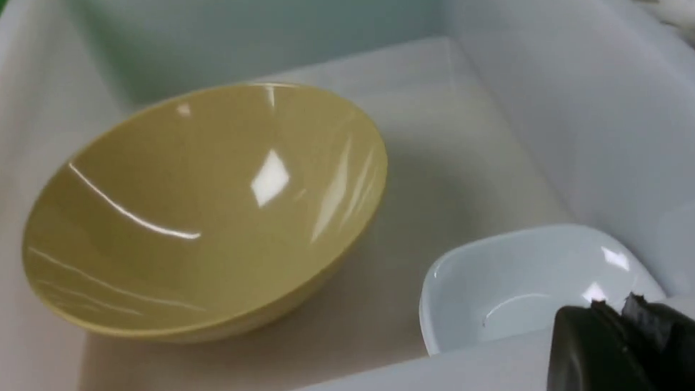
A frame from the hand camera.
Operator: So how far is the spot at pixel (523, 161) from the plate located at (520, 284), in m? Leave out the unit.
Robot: 0.142
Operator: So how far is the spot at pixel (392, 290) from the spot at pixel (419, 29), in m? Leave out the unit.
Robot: 0.328
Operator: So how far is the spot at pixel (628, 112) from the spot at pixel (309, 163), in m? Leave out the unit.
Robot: 0.213
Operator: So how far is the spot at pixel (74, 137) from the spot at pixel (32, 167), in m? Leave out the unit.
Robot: 0.086
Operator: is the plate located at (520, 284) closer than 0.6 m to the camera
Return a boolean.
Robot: True
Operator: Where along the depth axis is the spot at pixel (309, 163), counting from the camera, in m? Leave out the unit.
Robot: 0.461
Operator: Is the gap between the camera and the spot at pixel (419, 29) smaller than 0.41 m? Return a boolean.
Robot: False
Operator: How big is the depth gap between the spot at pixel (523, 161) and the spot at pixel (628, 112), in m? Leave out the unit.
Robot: 0.145
